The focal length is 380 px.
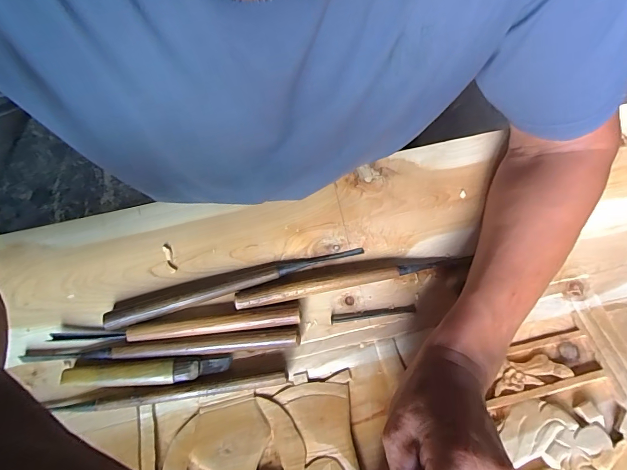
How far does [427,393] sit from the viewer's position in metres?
0.26

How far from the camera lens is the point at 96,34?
204 millimetres

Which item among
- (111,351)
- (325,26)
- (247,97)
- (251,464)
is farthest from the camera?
(111,351)

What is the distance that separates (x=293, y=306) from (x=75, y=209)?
0.87m

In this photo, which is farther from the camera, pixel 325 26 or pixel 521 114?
pixel 521 114

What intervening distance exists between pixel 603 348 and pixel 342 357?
9.22 inches

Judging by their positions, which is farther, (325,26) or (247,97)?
(247,97)

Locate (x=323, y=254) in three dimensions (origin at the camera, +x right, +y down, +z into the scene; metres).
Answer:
(0.010, 0.020, 0.378)

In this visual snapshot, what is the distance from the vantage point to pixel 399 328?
0.36m

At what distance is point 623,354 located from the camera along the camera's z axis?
335mm

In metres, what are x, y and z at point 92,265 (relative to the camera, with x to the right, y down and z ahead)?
(-0.215, 0.030, 0.368)

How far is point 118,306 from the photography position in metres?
0.36

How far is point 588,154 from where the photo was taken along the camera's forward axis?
31.0cm

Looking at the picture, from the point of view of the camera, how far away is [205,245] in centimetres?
37.4

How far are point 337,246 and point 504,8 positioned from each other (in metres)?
0.23

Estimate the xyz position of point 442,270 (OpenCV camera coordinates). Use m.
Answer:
(0.129, 0.036, 0.376)

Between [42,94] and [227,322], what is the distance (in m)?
0.22

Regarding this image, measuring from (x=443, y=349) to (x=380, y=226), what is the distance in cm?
13.9

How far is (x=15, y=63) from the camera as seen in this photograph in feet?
0.70

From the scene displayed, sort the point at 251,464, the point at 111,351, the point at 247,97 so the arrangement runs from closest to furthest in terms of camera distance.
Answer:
the point at 247,97
the point at 251,464
the point at 111,351

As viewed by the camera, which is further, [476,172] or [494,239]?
[476,172]

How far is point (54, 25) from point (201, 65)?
75 millimetres

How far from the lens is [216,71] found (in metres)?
0.23
